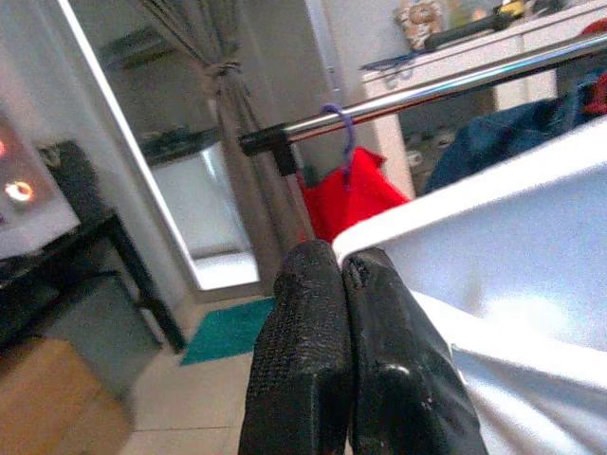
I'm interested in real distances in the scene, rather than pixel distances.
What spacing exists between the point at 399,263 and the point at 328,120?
33.3 cm

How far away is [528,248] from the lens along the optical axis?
9.1 centimetres

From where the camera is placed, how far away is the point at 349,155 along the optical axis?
421 mm

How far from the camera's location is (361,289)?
0.072 metres

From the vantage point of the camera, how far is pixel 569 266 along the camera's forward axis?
0.092 m

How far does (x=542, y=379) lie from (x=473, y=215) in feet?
0.117

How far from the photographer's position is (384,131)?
99.0 centimetres

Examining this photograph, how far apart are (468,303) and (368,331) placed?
43 millimetres

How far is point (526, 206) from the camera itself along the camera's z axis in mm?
86

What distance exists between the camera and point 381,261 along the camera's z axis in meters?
0.080

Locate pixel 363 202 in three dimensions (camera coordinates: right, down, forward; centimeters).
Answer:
(5.9, -2.6, 40.6)

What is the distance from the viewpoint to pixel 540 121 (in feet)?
1.281

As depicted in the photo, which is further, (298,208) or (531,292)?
(298,208)

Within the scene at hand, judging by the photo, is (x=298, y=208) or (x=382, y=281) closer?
(x=382, y=281)

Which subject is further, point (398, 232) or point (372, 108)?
point (372, 108)

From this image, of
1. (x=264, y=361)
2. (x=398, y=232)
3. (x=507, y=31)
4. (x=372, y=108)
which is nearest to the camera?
(x=264, y=361)

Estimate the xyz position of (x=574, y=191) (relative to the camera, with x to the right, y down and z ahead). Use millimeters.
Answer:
(58, -8, 84)

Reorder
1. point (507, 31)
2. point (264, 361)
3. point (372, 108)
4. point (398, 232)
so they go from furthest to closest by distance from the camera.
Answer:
point (507, 31)
point (372, 108)
point (398, 232)
point (264, 361)

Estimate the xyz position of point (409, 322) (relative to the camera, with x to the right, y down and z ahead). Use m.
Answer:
(0.016, 0.015, 0.062)

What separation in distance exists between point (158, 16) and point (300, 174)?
1.247 m

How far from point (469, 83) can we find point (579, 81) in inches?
3.84

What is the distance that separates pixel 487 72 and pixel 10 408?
1186mm

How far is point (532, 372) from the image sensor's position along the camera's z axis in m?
0.074
